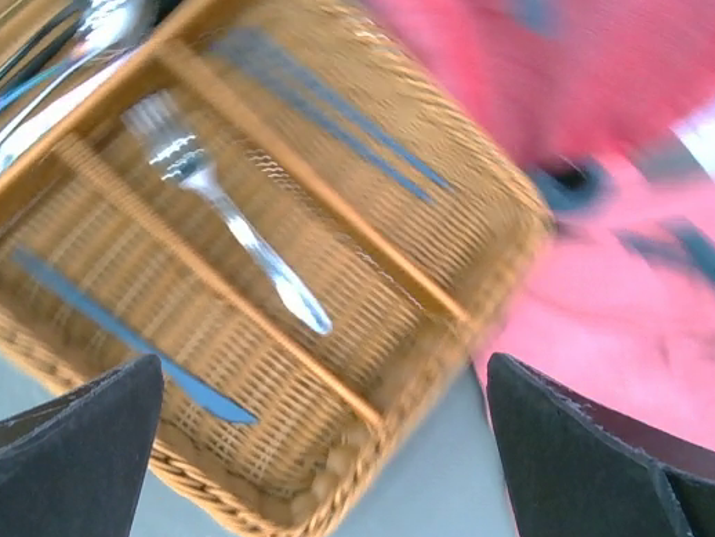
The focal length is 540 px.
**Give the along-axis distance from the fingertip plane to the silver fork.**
8.7 in

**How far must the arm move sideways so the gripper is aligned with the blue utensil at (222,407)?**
2.9 in to the left

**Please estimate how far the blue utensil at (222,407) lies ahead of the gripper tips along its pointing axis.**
3.7 in

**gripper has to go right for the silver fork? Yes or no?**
no

